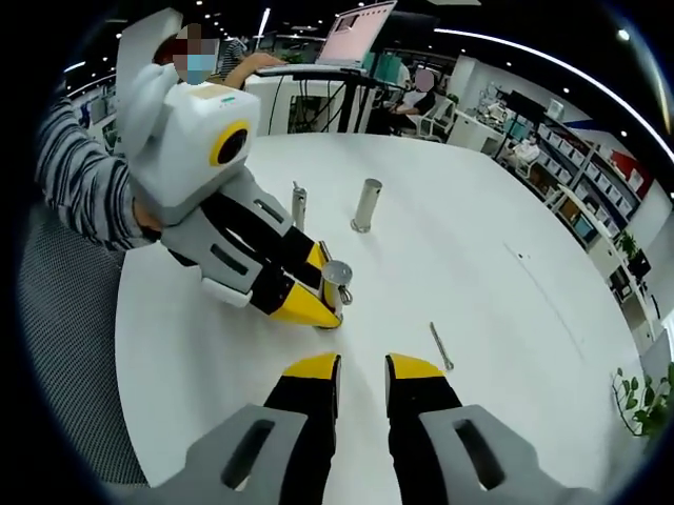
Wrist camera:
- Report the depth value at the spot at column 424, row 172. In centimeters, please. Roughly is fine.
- Maybe 45 centimeters.
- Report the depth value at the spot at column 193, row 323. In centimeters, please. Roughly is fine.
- Maybe 15 centimeters.
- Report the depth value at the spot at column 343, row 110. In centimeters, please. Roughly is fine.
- Maybe 65 centimeters.
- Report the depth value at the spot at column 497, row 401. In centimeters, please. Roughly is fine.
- Maybe 15 centimeters.
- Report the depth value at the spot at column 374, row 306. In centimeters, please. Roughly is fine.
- Maybe 21 centimeters.
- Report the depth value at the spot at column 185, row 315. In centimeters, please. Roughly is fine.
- Maybe 16 centimeters.
